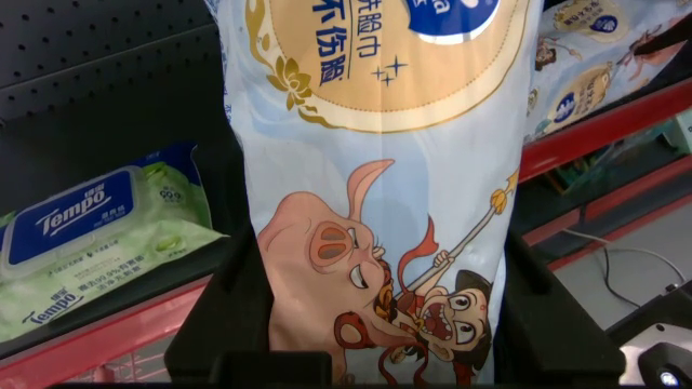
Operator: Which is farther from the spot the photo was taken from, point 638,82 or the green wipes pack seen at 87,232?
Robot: point 638,82
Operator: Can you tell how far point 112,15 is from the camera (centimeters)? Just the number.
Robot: 38.3
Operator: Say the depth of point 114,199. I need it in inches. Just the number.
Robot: 11.0
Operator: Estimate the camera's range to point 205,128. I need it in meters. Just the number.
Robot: 0.396
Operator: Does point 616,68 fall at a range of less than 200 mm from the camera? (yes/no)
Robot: No.
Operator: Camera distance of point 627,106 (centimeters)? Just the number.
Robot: 38.7
